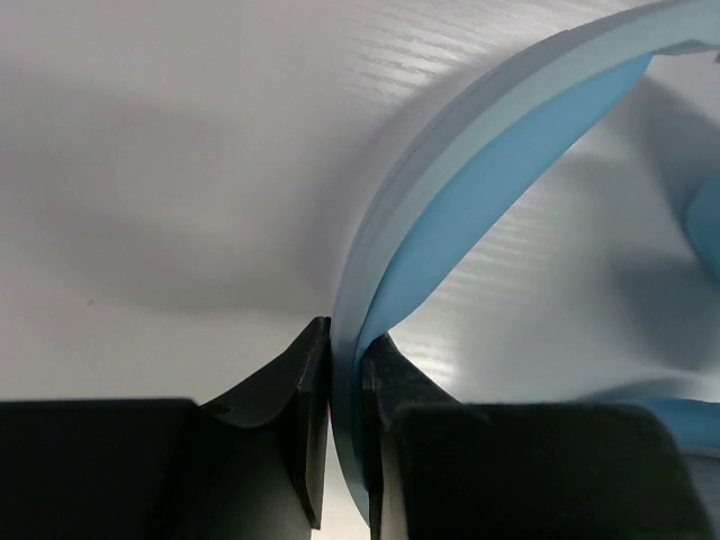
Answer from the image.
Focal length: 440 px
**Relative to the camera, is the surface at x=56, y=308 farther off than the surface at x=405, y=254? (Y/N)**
Y

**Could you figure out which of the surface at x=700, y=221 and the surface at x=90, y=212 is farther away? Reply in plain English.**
The surface at x=700, y=221 is deeper.

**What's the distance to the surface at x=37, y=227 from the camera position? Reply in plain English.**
Maybe 140 mm.

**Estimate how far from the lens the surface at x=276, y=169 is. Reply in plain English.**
Roughly 145 mm.

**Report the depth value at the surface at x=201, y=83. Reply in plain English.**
Estimated at 134 mm.

